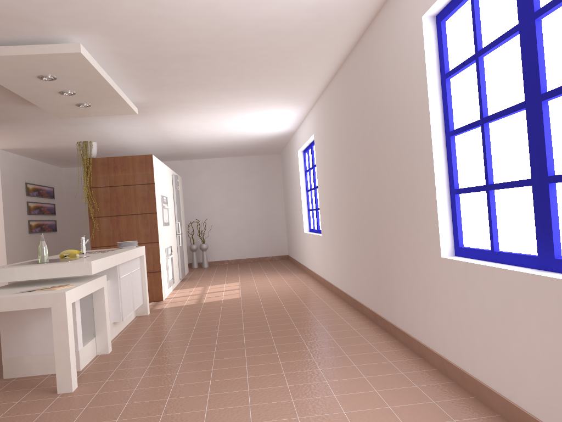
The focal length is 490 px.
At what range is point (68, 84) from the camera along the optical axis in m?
4.39

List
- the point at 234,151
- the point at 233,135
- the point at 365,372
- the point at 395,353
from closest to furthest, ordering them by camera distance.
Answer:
the point at 365,372 → the point at 395,353 → the point at 233,135 → the point at 234,151

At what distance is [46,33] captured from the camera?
358cm

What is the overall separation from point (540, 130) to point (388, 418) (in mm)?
1497

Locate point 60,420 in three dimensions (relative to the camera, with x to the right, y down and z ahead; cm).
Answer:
(-121, 115, 267)

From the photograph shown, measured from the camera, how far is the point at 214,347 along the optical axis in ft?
13.0

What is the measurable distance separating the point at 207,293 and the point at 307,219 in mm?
2390

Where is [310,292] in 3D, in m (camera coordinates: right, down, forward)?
(0.39, 1.07, 6.41)

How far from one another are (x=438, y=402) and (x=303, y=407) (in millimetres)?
699

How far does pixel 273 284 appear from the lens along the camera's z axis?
7356 millimetres

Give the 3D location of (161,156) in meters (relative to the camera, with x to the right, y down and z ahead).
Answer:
(-2.56, -1.17, 10.41)

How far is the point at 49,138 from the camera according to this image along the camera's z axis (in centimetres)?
751

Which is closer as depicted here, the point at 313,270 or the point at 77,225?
the point at 313,270

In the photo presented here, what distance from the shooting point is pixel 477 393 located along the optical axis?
254 centimetres

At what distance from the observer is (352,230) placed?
5008 millimetres

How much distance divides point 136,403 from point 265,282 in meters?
4.87

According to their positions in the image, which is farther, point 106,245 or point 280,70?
point 106,245

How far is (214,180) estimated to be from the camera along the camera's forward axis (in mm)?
11396

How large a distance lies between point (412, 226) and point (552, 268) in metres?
1.32

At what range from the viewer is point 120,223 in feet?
21.6

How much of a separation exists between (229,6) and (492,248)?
2.33 meters

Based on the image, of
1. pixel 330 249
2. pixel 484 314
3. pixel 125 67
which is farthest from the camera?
pixel 330 249
